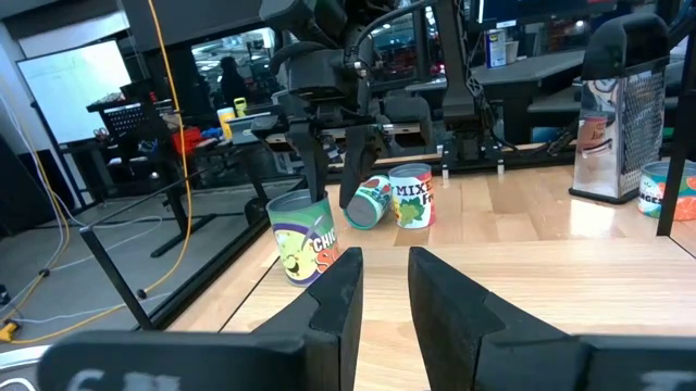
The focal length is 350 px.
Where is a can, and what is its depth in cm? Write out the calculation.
Position in the image: (300, 217)
Endpoints: (277, 245), (334, 229)
Apparent size = sqrt((334 - 277)^2 + (245 - 229)^2) = 59 px
Actual size ≈ 5.8 cm
Depth = focal length * actual size / apparent size = 350 * 5.8 / 59 = 34.4 cm
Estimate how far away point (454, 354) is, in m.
0.07
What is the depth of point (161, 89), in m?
2.24
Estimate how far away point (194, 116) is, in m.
3.58
